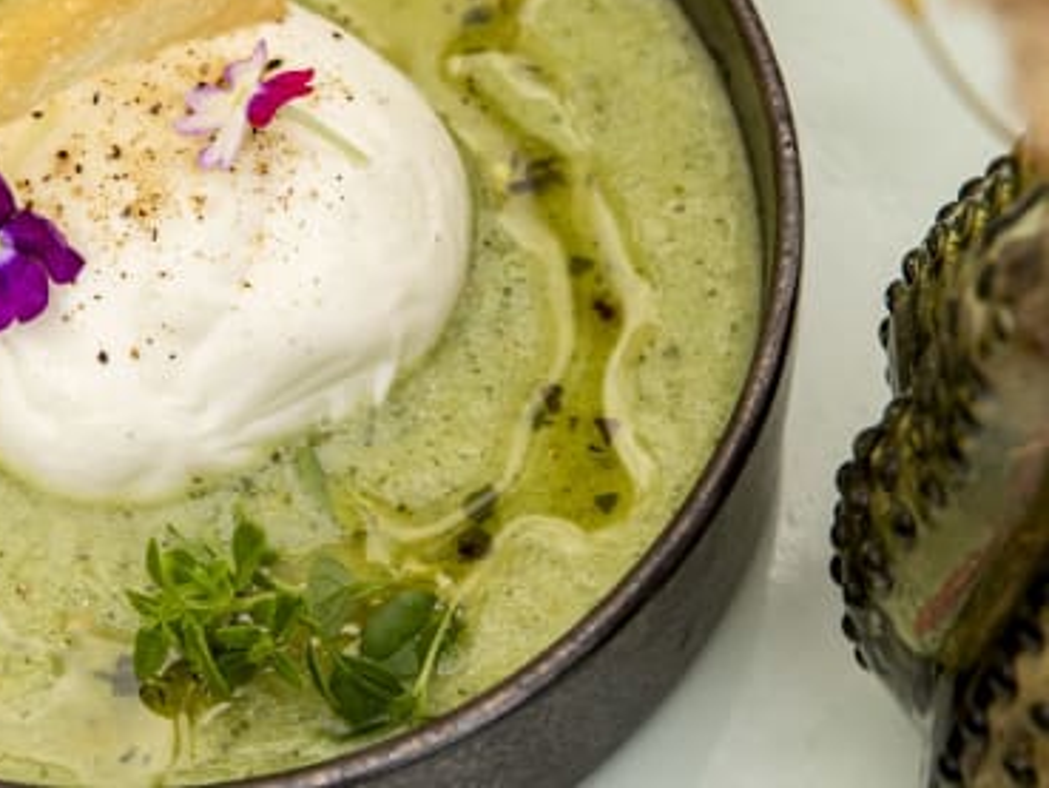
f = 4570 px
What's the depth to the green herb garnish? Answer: around 559 millimetres
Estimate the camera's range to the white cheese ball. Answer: around 579 millimetres
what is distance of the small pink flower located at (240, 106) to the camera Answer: around 590 millimetres
